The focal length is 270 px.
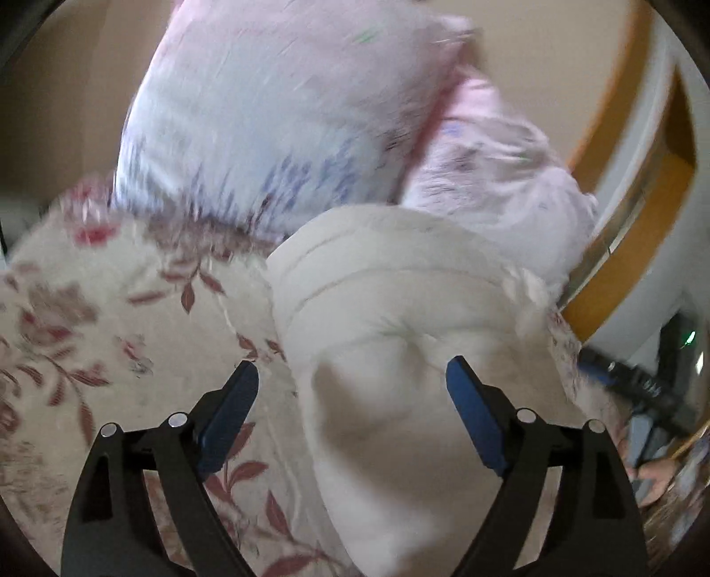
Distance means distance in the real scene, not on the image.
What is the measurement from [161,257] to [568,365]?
0.711 m

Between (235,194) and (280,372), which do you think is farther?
(235,194)

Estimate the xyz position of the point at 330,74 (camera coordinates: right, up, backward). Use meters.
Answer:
(-0.025, 0.234, -0.231)

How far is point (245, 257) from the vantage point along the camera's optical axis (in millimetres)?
287

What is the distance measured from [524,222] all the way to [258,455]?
47.9 cm

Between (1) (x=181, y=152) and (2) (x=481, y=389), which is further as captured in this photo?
(1) (x=181, y=152)

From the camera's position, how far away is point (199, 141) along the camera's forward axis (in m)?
0.234

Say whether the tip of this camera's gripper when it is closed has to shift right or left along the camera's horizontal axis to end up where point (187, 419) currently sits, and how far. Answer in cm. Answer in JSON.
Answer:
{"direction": "left", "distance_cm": 5.1}

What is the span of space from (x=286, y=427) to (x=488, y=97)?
0.461 m

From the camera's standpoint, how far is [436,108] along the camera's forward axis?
0.313 m

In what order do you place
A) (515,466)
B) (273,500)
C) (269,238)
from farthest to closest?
(269,238), (273,500), (515,466)

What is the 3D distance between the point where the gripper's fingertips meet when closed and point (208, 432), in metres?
0.080

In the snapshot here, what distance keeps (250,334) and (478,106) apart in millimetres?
415

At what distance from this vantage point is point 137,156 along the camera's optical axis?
0.216m

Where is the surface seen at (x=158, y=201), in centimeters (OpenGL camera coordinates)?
(-24.1, 10.7, -26.0)

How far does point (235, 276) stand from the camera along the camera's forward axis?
26.3cm

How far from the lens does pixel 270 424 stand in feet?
0.575

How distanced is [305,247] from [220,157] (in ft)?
0.507

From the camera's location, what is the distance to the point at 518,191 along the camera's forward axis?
0.374 metres

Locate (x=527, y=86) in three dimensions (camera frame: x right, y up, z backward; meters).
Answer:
(0.344, 0.398, -0.339)

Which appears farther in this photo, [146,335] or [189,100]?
[189,100]

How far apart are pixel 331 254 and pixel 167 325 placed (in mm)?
154

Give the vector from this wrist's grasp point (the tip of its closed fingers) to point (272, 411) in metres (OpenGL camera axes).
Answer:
(-0.061, -0.058, -0.053)

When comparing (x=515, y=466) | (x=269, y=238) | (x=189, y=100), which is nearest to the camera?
(x=515, y=466)

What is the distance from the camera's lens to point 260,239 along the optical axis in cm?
31.7

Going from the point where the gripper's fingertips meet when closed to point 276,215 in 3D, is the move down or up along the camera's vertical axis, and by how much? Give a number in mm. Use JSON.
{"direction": "up", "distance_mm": 121}

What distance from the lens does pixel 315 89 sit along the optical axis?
237mm
